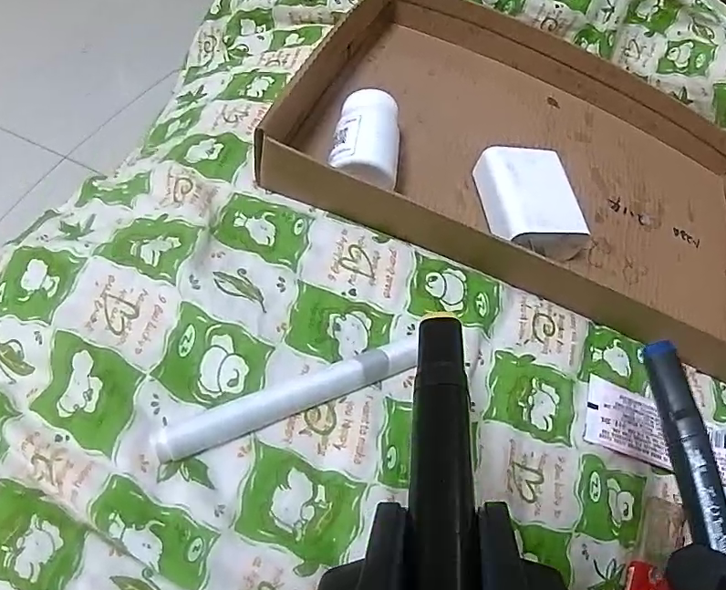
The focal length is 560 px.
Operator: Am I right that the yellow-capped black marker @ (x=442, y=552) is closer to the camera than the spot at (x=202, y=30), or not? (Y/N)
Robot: Y.
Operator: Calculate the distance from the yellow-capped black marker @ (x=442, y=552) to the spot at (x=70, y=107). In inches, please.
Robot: 44.2 in.
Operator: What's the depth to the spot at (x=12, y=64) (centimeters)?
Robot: 102.0 cm.
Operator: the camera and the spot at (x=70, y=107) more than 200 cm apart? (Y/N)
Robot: N.
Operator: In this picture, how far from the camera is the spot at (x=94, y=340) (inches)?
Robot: 8.0 in.
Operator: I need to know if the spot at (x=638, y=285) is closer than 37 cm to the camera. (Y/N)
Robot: Y.
